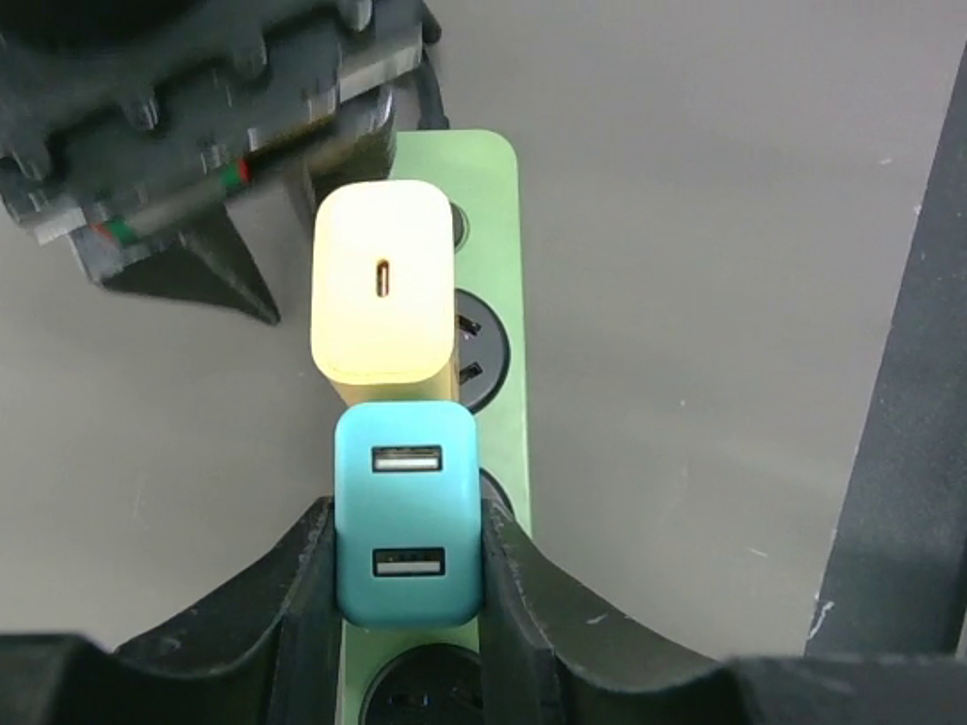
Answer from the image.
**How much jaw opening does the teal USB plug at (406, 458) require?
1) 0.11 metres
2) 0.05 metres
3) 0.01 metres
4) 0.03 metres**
4)

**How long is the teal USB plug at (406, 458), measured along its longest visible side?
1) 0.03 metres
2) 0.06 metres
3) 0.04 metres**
3)

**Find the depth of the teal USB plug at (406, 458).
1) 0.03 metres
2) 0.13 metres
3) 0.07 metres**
2)

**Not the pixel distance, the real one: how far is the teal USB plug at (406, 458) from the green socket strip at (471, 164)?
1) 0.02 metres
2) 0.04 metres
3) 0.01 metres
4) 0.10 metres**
4)

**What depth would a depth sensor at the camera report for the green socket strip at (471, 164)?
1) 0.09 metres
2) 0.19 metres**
2)

